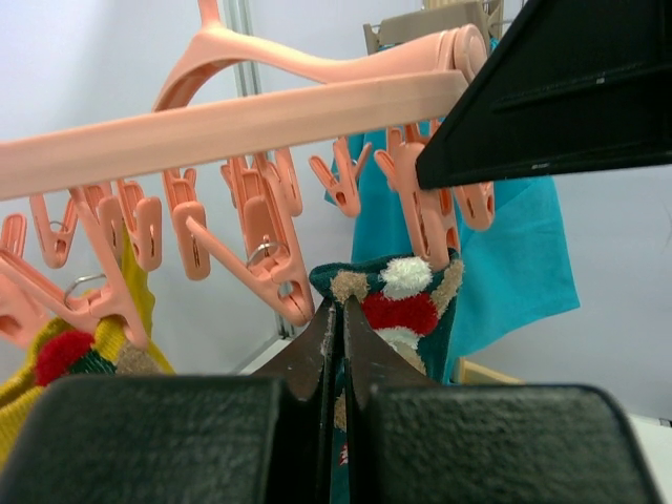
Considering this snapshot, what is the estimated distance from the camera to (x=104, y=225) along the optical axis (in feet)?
0.452

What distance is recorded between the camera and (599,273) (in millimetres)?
554

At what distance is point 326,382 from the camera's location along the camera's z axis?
7.7 cm

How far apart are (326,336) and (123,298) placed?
80mm

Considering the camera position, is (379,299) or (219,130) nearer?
(219,130)

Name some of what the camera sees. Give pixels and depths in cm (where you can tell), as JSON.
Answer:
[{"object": "pink peg", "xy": [433, 226], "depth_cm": 16.0}, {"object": "hanger", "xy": [210, 131]}]

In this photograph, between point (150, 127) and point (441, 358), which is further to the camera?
point (441, 358)

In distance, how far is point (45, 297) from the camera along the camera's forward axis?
0.446 ft

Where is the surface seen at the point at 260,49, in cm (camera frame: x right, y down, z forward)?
(-4.5, -11.2, 22.5)

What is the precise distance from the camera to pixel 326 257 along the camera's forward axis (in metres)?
0.767

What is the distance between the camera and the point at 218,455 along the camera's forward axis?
3.1 cm

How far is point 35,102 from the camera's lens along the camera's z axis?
17.39 inches

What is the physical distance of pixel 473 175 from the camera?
0.465 ft

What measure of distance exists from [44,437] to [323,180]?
0.982 feet

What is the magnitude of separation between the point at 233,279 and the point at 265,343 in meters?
0.157

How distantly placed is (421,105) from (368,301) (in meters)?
0.072

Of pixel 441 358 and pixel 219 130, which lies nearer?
pixel 219 130

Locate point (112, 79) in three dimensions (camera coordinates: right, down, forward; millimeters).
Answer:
(-286, -218, 509)
